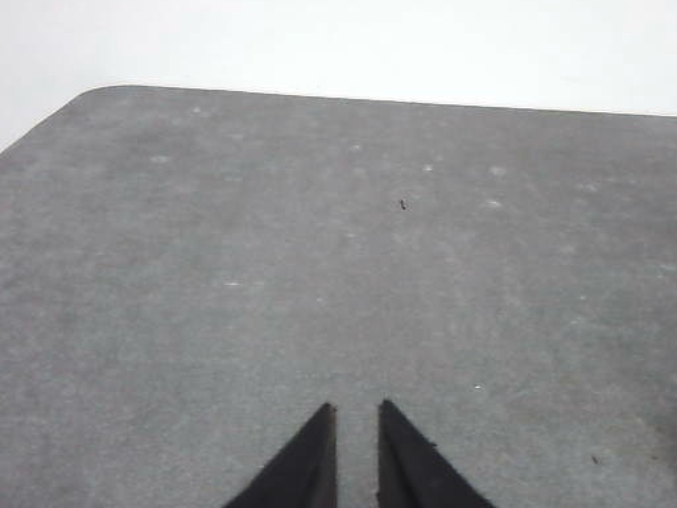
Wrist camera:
| depth reading for the spot at (308, 470) (centimeters) | 9.1 |
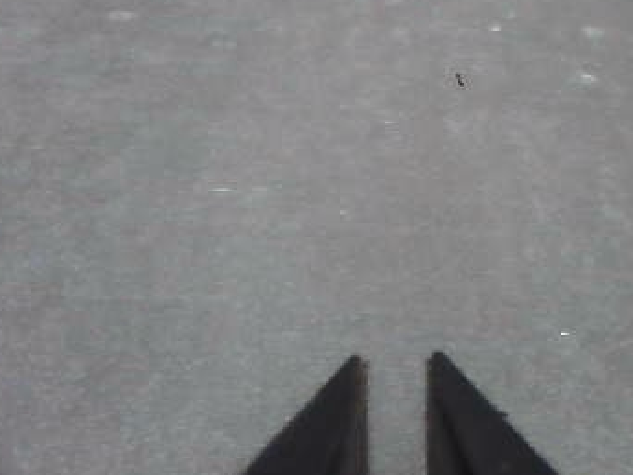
| depth reading for the spot at (630, 81) (centimeters) | 47.1 |
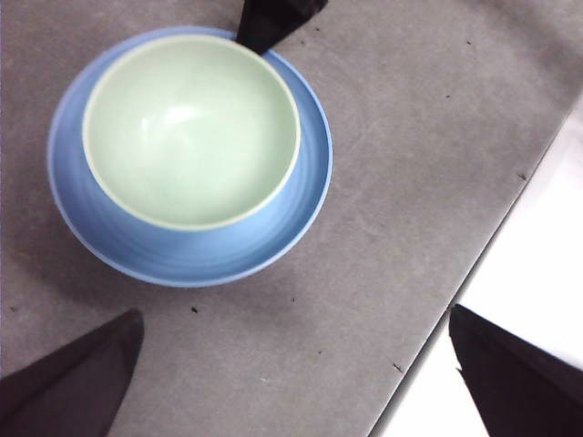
| depth reading for the plate at (196, 250) (centimeters) | 29.5 |
